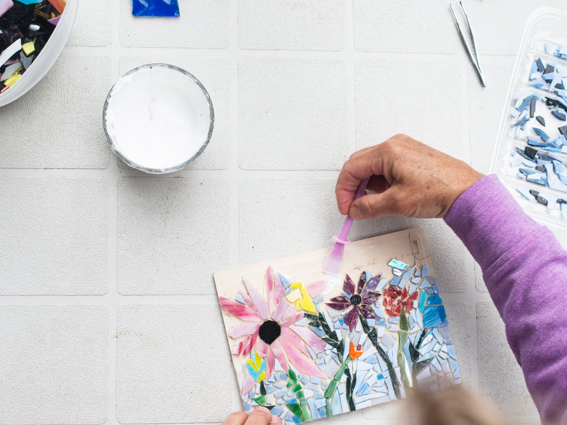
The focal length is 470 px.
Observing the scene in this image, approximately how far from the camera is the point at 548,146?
68 centimetres

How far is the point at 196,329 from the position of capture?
0.65 m

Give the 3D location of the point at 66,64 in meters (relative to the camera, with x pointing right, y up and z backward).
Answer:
(-0.30, 0.21, -0.66)

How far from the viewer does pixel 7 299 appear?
645mm

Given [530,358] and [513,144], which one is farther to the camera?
[513,144]

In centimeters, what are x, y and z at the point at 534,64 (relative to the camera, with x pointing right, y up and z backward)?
(37, 22, -69)

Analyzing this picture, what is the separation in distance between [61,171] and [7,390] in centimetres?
30

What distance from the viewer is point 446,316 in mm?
670

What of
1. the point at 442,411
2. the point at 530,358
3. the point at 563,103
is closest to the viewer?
the point at 442,411

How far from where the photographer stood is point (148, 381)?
0.65 metres

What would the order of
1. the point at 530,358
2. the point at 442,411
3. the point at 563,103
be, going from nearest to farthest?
the point at 442,411
the point at 530,358
the point at 563,103

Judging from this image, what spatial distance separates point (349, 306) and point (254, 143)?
0.86 ft

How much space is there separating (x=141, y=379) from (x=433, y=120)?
1.79 feet

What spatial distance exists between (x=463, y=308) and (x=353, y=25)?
43 cm

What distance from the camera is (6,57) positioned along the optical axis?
610 mm

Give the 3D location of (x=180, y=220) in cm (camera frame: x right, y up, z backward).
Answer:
(-14, -1, -66)

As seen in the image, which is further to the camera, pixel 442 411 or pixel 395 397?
pixel 395 397

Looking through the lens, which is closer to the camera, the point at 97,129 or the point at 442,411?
the point at 442,411

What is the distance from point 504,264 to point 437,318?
0.13 metres

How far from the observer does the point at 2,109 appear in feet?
2.13

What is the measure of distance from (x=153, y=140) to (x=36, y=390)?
37 cm

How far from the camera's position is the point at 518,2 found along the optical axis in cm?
69

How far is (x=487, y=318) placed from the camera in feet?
2.21
